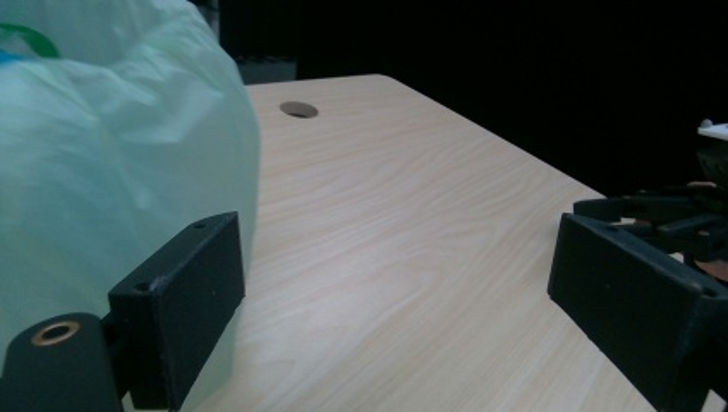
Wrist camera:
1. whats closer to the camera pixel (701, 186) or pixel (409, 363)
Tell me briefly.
Pixel (409, 363) is closer.
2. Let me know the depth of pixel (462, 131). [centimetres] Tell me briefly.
Pixel (462, 131) sits about 54.3 centimeters away.
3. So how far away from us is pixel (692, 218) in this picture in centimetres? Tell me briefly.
It's about 27.6 centimeters away.
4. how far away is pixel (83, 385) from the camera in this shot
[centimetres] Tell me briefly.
Depth: 4.8 centimeters.
